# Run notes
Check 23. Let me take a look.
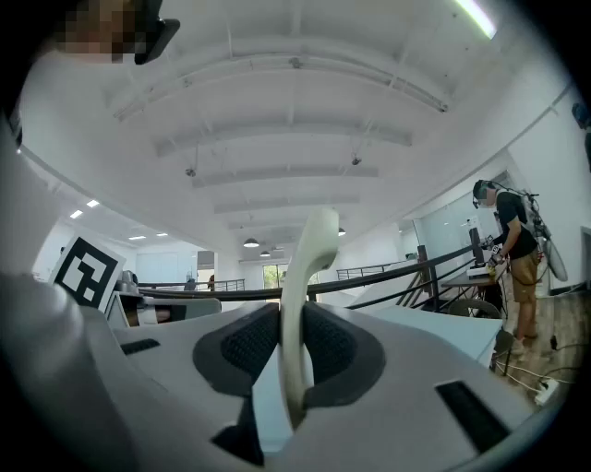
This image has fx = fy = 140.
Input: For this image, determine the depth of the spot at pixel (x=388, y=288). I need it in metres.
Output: 2.53m
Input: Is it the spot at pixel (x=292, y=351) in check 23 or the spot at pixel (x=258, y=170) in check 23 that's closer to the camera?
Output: The spot at pixel (x=292, y=351) in check 23
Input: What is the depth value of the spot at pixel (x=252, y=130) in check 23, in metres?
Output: 2.21m
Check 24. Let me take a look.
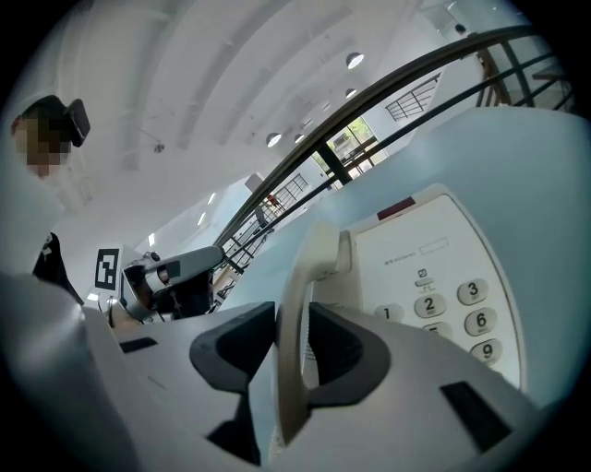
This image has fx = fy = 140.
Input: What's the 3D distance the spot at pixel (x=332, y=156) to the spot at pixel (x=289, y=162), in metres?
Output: 0.22m
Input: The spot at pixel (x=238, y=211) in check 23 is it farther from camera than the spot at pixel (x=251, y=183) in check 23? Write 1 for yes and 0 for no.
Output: 1
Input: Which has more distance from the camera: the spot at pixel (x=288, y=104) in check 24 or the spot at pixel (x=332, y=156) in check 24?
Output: The spot at pixel (x=288, y=104) in check 24
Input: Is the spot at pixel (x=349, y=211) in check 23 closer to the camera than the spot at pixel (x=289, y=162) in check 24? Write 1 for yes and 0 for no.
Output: 0
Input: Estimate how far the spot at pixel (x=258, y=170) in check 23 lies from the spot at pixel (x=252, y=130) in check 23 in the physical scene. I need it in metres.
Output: 1.32m
